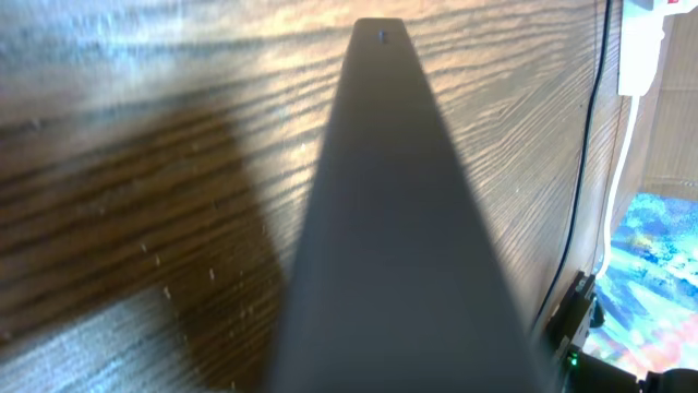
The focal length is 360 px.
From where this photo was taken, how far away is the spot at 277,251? 0.121 m
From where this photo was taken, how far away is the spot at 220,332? 0.112 m
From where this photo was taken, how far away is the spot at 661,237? 0.759 m
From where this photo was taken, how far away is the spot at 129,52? 0.080 m
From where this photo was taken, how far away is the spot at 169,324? 0.100 m
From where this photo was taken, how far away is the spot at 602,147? 0.420 m
